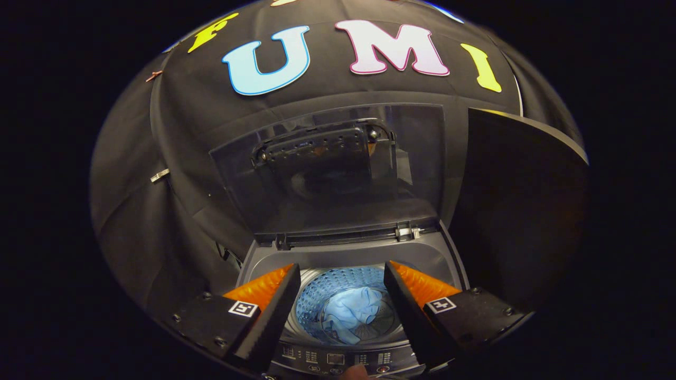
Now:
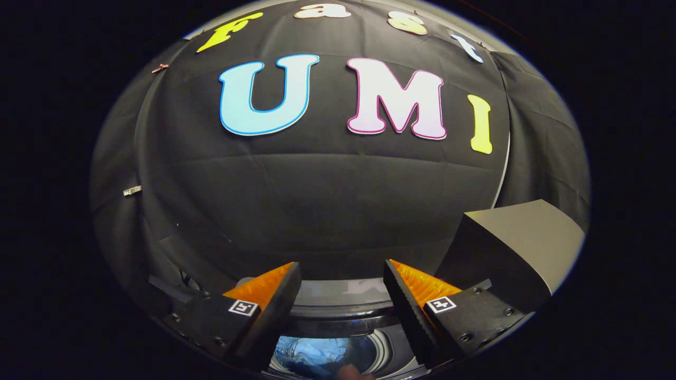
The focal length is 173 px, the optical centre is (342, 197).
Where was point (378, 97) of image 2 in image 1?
[372, 46]
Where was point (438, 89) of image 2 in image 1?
[428, 38]
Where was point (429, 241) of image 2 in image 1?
[456, 178]
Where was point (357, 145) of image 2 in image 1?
[364, 83]
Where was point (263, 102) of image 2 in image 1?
[269, 66]
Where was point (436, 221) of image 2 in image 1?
[459, 155]
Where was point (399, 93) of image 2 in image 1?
[391, 42]
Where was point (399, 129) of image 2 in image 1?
[400, 67]
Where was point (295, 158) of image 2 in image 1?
[309, 103]
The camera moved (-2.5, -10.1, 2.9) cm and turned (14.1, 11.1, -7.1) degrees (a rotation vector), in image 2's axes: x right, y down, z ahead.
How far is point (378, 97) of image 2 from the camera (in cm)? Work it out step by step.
In image 1: (372, 46)
Lens distortion: too large to triangulate
Depth by eye: about 42.8 cm
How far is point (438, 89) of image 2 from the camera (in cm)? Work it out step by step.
In image 1: (428, 38)
Lens distortion: too large to triangulate
Depth by eye: about 43.5 cm
